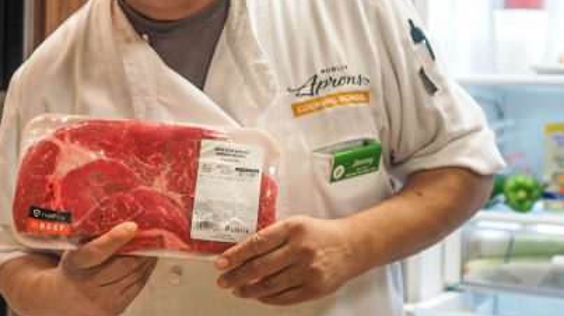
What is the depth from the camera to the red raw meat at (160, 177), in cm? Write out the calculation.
Opposite edges: (15, 180), (278, 195)
True span across the line of sight ≈ 32.4 cm
Apparent span = √((278 - 15)² + (195 - 180)²) = 263 px
Focal length ≈ 1050 px
Depth = focal length × true span / apparent span = 1050 × 32.4 / 263 = 129.4 cm
